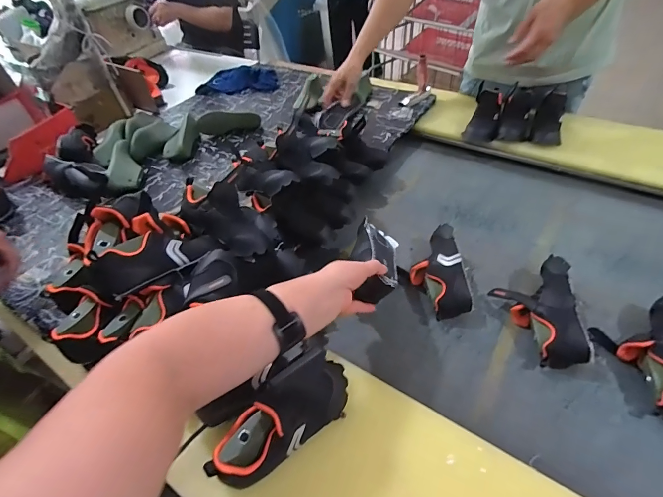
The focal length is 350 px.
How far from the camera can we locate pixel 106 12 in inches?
53.97

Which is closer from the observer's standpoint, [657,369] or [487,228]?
[657,369]

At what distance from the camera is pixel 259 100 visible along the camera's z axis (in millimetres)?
1217

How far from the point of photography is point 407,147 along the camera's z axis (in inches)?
41.94

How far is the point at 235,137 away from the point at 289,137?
15.83 inches

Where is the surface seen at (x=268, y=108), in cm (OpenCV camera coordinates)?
(-21.0, -46.5, 117.4)

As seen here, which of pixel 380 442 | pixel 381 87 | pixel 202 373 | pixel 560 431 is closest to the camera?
pixel 202 373

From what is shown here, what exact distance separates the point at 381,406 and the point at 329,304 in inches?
7.02

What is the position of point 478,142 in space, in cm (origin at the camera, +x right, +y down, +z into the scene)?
(41.2, -29.8, 99.1)

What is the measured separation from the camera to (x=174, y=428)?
0.291 metres

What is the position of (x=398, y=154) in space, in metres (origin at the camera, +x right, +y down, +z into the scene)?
(0.198, -0.277, 1.045)

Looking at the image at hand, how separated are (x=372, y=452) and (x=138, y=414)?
0.310m

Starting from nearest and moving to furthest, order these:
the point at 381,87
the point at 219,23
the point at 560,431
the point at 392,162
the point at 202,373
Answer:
the point at 202,373 < the point at 560,431 < the point at 392,162 < the point at 381,87 < the point at 219,23

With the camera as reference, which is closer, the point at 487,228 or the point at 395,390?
the point at 395,390

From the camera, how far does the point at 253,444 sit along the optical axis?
42.5 cm

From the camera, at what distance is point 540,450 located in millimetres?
508

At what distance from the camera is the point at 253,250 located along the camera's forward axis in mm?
599

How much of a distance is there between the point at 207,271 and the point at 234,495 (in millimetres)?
290

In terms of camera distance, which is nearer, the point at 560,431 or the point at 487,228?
the point at 560,431

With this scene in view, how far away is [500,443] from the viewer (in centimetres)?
51.3

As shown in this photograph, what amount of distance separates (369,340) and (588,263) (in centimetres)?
50.3

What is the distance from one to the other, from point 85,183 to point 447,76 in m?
2.190

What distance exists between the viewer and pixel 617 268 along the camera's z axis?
2.407ft
